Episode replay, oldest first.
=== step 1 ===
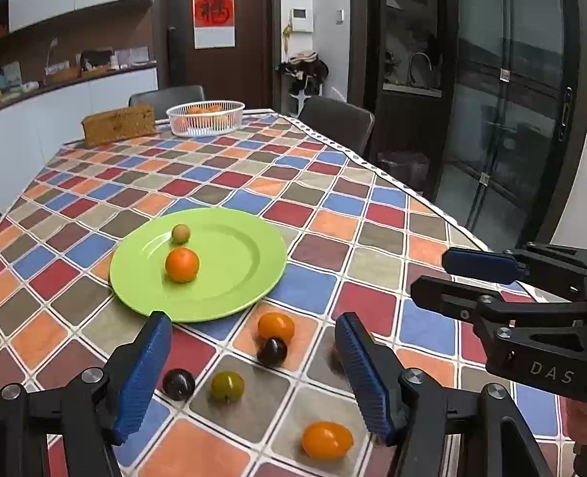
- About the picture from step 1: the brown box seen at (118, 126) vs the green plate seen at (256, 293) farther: brown box
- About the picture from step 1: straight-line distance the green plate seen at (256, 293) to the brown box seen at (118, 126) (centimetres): 85
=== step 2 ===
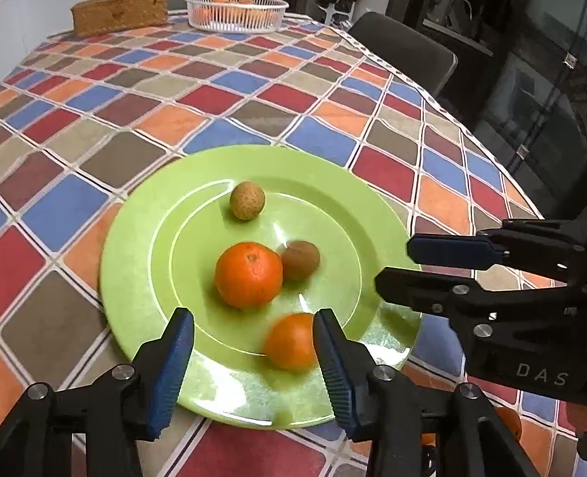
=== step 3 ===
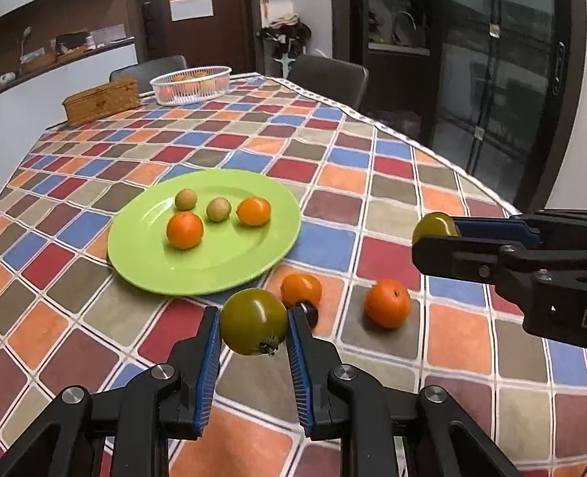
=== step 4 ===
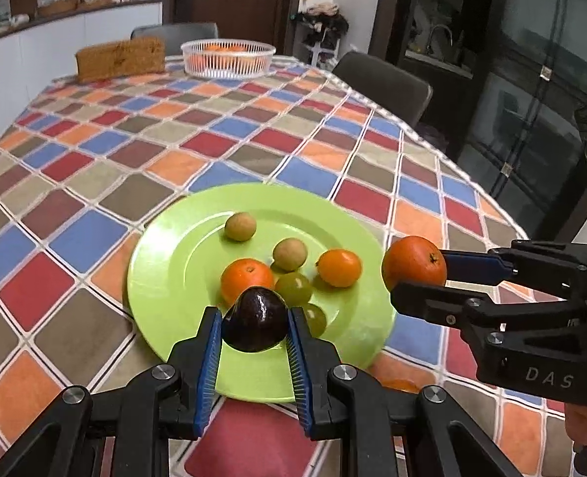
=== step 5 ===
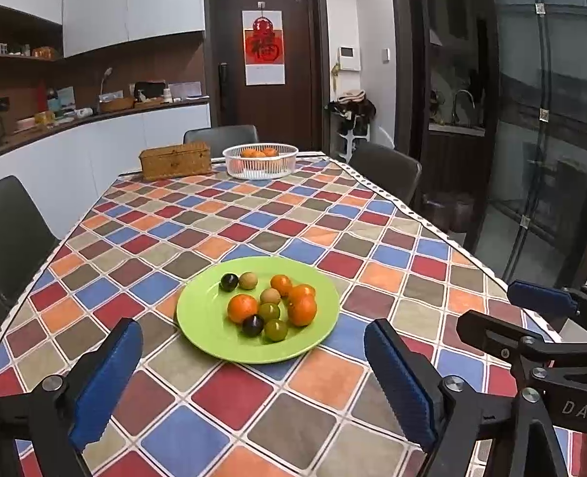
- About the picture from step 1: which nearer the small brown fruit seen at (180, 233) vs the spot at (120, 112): small brown fruit seen at (180, 233)
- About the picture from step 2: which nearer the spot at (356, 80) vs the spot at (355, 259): spot at (355, 259)
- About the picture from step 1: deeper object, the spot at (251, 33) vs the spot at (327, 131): spot at (251, 33)
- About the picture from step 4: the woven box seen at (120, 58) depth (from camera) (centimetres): 60
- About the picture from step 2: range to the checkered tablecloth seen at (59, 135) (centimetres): 25
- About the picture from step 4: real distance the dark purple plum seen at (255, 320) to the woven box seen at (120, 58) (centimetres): 83
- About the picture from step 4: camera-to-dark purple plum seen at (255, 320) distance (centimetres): 11
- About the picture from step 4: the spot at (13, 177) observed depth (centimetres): 29
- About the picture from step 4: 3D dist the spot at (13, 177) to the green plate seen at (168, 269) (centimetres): 33
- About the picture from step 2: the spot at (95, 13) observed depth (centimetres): 46
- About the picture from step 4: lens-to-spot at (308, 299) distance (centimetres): 22
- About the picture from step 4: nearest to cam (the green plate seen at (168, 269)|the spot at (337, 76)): green plate seen at (168, 269)
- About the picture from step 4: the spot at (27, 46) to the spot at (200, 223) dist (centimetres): 187
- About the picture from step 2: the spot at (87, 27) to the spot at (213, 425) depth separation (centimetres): 34
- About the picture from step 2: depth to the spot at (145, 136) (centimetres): 27
